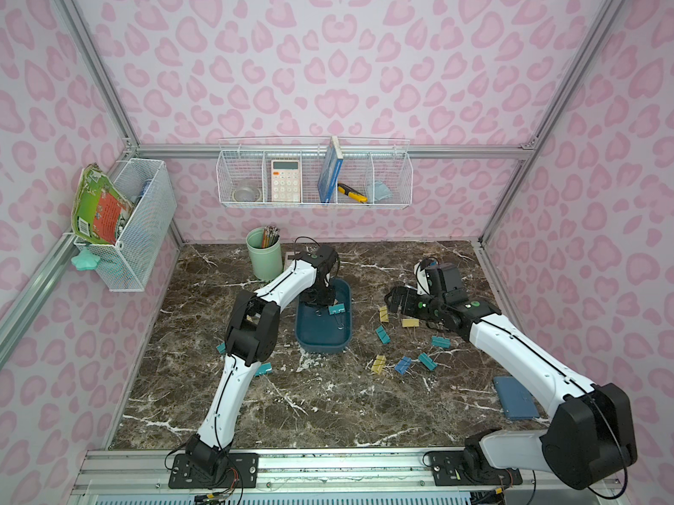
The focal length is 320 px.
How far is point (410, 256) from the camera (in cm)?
118.4
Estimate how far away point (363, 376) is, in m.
0.893
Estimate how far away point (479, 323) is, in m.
0.565
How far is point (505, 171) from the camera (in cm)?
105.1
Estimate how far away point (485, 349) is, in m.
0.562
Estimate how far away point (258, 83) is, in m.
0.850
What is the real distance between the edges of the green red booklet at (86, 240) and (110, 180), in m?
0.171
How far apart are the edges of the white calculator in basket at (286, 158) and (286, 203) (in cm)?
13.3
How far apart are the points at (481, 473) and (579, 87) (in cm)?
96.5
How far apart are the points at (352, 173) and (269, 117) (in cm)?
29.7
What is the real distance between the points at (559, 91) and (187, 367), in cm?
127.2
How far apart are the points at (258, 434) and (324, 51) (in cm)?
97.5
